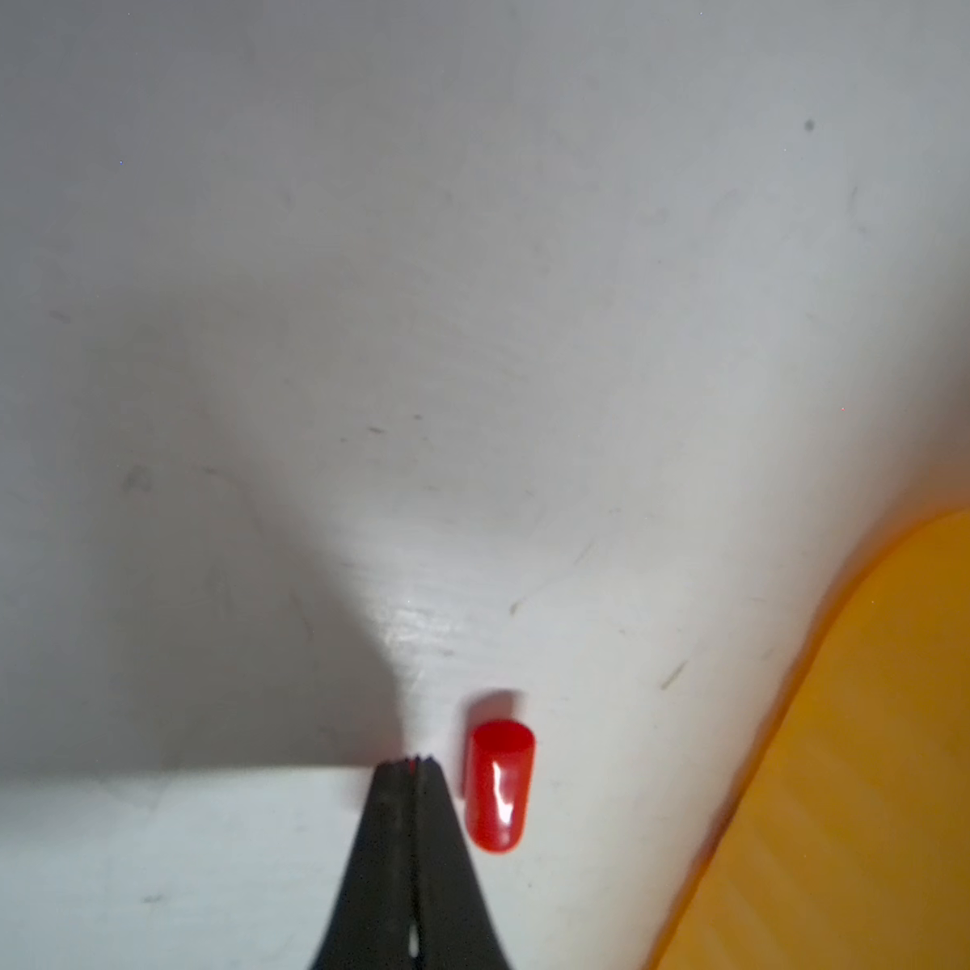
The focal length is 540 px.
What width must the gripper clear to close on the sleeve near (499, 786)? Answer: Roughly 1.3 centimetres.
